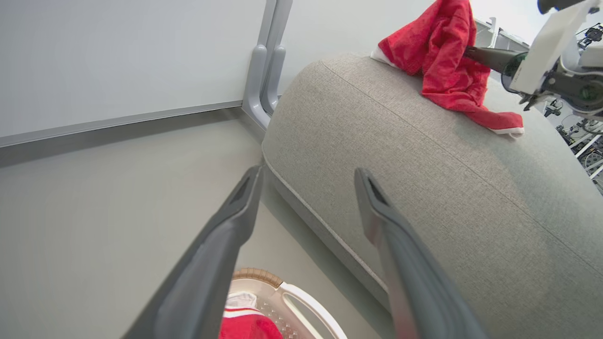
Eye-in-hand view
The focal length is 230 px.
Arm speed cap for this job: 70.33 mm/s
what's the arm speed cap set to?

The arm speed cap is 70.33 mm/s.

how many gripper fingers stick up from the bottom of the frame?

Two gripper fingers come up from the bottom edge.

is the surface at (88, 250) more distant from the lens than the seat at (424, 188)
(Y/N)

Y.

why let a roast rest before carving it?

Resting lets the juices settle back into the meat so less runs out when you cut it.

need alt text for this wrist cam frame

Wrist camera view of a robot gripper near a grey upholstered cushion, with another arm holding a red cloth above it.

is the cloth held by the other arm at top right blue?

No, it's red with white edging.

